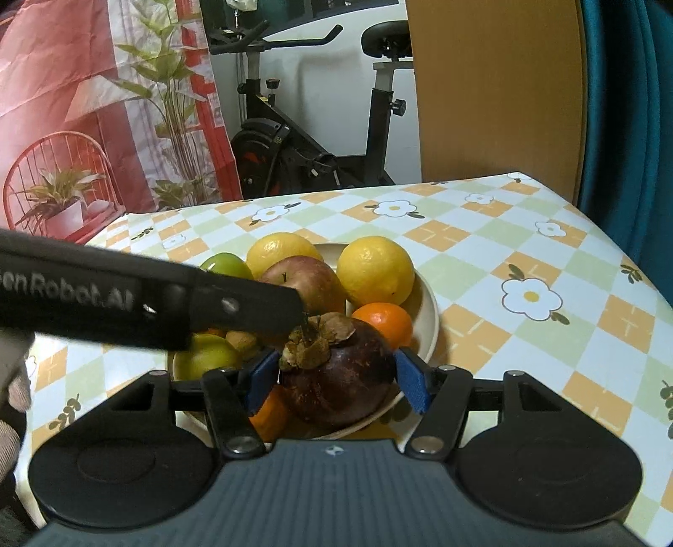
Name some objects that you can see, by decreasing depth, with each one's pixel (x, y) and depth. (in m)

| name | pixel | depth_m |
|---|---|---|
| black exercise bike | [273, 155] | 1.165 |
| brown cardboard panel | [500, 84] | 0.402 |
| yellow lemon | [268, 250] | 0.246 |
| beige round plate | [421, 305] | 0.216 |
| yellow lemon | [372, 269] | 0.205 |
| green lime | [229, 264] | 0.203 |
| red apple | [321, 291] | 0.185 |
| orange tangerine | [393, 322] | 0.184 |
| green lime | [207, 352] | 0.172 |

